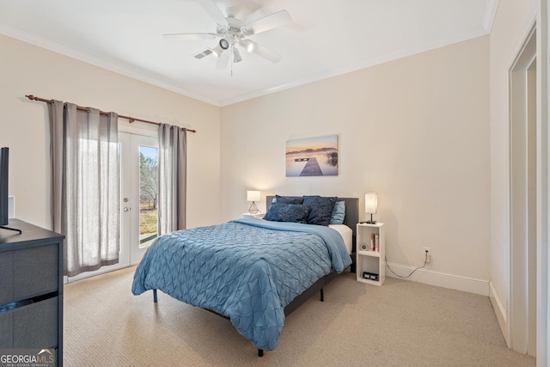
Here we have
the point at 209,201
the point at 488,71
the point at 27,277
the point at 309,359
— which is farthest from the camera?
the point at 209,201

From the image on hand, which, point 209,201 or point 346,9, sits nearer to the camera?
point 346,9

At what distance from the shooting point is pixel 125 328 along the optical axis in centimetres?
219

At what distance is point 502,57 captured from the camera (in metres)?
2.20

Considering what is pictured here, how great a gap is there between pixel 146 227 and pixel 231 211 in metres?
1.58

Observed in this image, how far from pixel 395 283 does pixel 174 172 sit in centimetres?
371

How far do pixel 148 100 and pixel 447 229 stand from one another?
4.62m

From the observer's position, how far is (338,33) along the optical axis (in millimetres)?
2883

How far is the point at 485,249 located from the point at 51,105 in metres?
5.27

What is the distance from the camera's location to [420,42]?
308 centimetres

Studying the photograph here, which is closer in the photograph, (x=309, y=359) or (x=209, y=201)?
(x=309, y=359)

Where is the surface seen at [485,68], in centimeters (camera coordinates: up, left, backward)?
(127, -231, -279)

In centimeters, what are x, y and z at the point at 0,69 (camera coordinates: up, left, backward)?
(123, 296, -273)

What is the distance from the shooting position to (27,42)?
9.50 ft

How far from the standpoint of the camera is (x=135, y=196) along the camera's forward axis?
12.9 ft

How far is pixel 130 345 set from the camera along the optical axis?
196 cm

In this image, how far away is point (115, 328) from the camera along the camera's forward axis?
219cm

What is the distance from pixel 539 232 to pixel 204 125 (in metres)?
4.82

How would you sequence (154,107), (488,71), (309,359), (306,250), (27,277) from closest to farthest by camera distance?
(27,277) → (309,359) → (306,250) → (488,71) → (154,107)

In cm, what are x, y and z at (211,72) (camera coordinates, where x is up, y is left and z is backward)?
(170, 97, -387)

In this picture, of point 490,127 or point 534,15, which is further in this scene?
point 490,127

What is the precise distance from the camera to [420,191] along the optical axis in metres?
3.16

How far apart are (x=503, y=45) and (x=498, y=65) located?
0.22m
